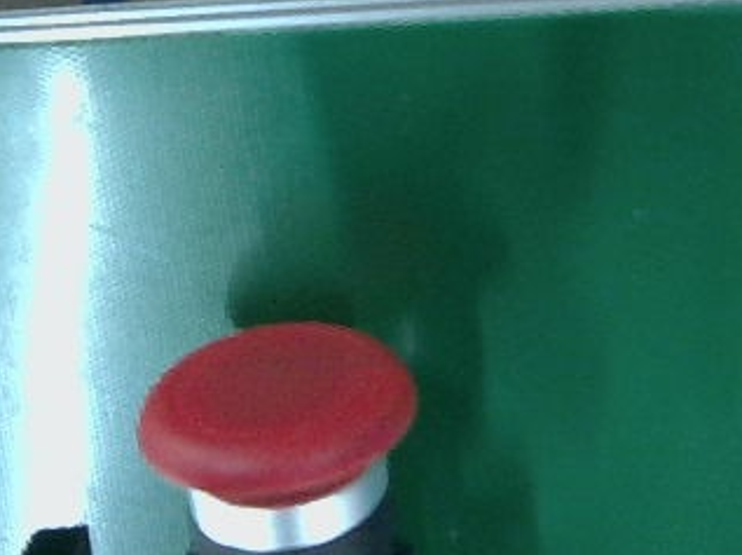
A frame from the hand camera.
1. What would you say the width of the red button is? Roughly is fine. Tell me briefly.
The red button: about 4 cm.
2. For this image, determine the depth of the red button. Roughly is fine. Tell me briefly.
The camera is 15 cm from the red button.
